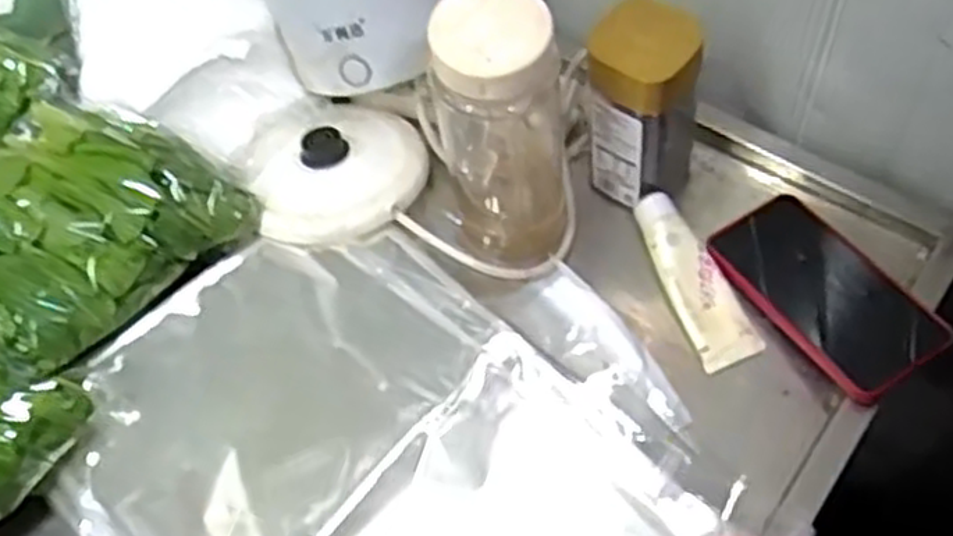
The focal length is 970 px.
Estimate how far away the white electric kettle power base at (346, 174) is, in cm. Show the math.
Endpoints: (241, 170), (429, 170)
Physical span ~ 13.9 cm
Span in the image = 429 - 241 = 188 px
Distance from the camera = focal length * physical span / span in the image = 970 * 13.9 / 188 = 71.7 cm
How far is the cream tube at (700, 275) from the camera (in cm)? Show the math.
Endpoints: (649, 194), (738, 363)
Physical span ~ 13.2 cm
Span in the image = sqrt((738 - 649)**2 + (363 - 194)**2) = 191 px
Distance from the camera = focal length * physical span / span in the image = 970 * 13.2 / 191 = 67.0 cm
